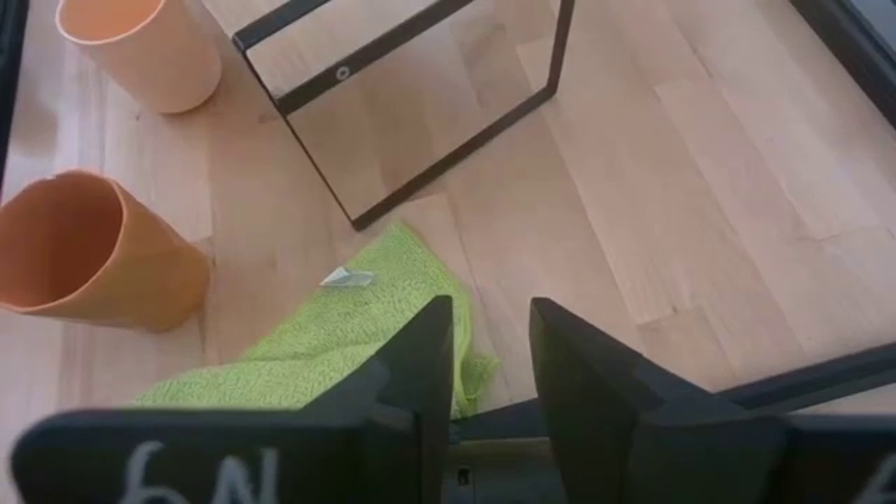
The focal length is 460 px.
Should the jaws be shifted right to match up with the dark orange-brown mug? Yes or no? Answer: no
left/right + up/down from the gripper's centerline to the lime-green cloth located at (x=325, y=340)
Reply in plain English. Answer: Slide 9.4 cm to the left and 10.8 cm down.
How far into the scene is the dark orange-brown mug, counting from the camera? Reply in plain English. Answer: Around 25.7 cm.
How much approach distance remains between the fingertips and the lime-green cloth? Reply in plain English. Answer: About 17.3 cm along the axis.
